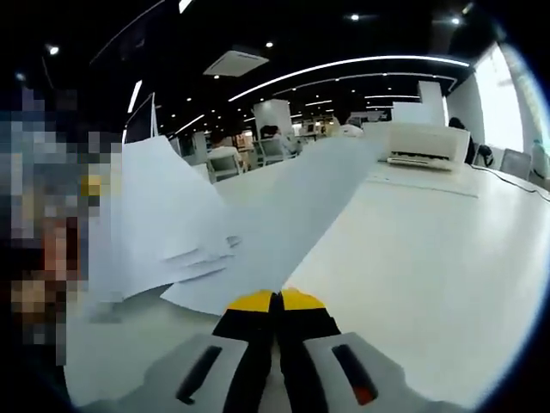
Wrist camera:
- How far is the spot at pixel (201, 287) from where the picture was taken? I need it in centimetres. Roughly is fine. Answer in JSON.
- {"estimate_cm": 14}
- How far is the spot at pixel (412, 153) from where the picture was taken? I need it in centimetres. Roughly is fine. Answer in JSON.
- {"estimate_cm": 50}
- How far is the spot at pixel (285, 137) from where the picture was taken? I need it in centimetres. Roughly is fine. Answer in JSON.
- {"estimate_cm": 287}
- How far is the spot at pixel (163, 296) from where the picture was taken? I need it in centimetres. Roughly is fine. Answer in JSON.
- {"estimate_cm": 12}
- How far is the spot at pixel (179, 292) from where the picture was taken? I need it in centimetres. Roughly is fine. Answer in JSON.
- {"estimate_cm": 13}
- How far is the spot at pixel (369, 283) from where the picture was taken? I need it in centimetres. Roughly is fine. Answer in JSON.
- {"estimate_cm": 11}
